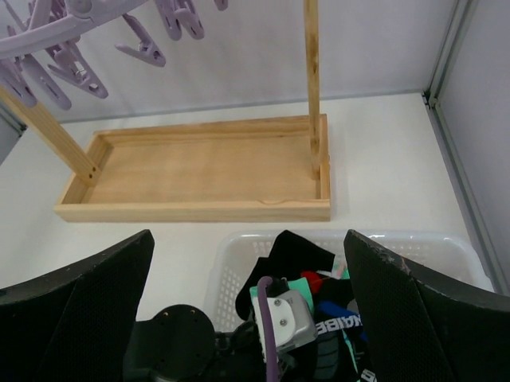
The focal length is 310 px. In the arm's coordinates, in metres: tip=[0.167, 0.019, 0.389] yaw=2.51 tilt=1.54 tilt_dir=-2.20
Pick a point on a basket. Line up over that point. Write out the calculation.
Basket: pixel (443, 252)
Where the gripper would land: (298, 368)
Offset right in the picture ≈ 0.214 m
Offset up in the picture ≈ 0.121 m
Picture right, in the arm's axes = (cos(yaw), sin(yaw)) = (cos(2.51), sin(2.51)) = (-0.807, 0.590)
Picture up, in the arm's axes = (-sin(yaw), cos(yaw)) = (-0.590, -0.807)
Move = offset right × picture right + offset up × picture up = 0.214 × (-0.807, 0.590) + 0.121 × (-0.590, -0.807) = (-0.244, 0.029) m
Target = tip + move = (0.167, 0.019) + (-0.244, 0.029) = (-0.077, 0.048) m
Length of the move = √((-0.244)² + 0.029²) = 0.246 m
Lined up before moving (within 0.02 m)? 0.246 ≥ 0.02, so no
